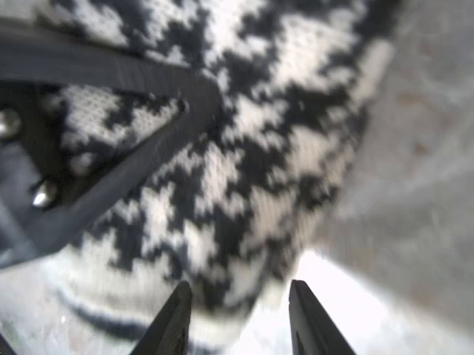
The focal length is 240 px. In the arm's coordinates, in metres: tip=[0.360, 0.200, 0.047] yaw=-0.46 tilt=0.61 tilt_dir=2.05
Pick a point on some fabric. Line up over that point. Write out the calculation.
Fabric: at (268, 11)
Going straight down, the gripper lands at: (267, 259)
Error right in the image ≈ 0.012 m
Error up in the image ≈ 0.093 m
Image right, in the arm's axes = (cos(yaw), sin(yaw)) = (cos(-0.46), sin(-0.46)) = (0.896, -0.444)
Image up, in the arm's axes = (-sin(yaw), cos(yaw)) = (0.444, 0.896)
Move = error right × image right + error up × image up = 0.012 × (0.896, -0.444) + 0.093 × (0.444, 0.896) = (0.052, 0.078) m
Goal = tip + move = (0.360, 0.200) + (0.052, 0.078) = (0.412, 0.278) m
Length of the move = √(0.052² + 0.078²) = 0.094 m
Lined up already (within 0.02 m)? 0.094 ≥ 0.02, so no
